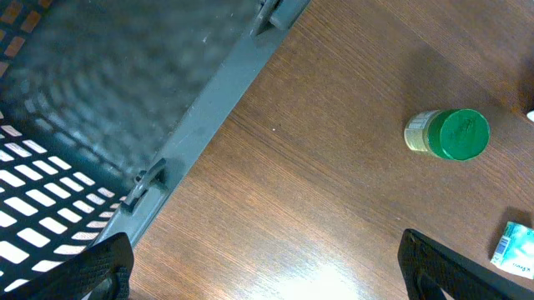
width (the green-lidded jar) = 6.2 cm
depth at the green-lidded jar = 33.7 cm
